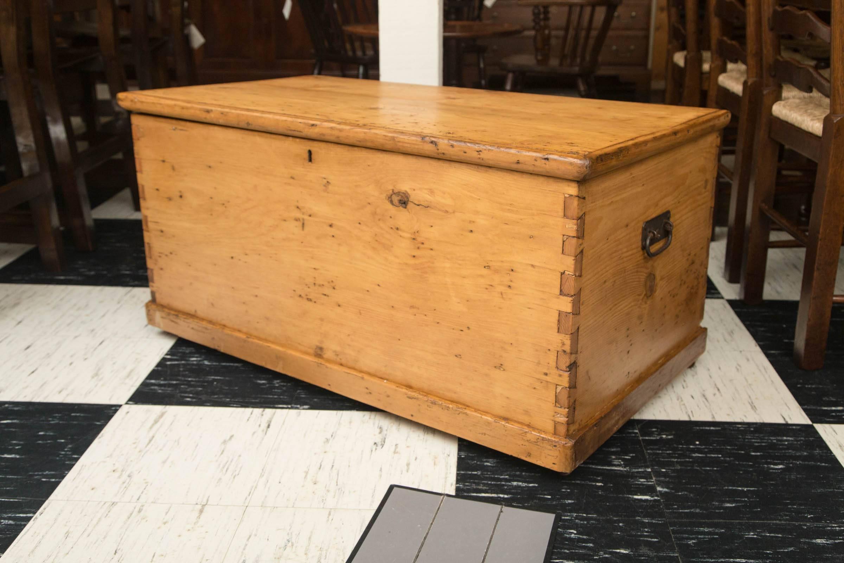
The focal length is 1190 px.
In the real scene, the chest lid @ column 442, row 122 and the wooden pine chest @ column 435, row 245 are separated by 0.22 meters, point to point.
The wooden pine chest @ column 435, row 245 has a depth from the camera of 2.05 meters.
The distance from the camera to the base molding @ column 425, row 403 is 2.15 meters.
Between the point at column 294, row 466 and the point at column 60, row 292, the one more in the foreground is the point at column 294, row 466.
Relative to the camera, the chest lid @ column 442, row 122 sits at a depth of 2.10 meters.
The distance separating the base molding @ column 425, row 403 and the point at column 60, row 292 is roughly 1.13 meters.
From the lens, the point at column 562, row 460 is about 2.01 meters away.
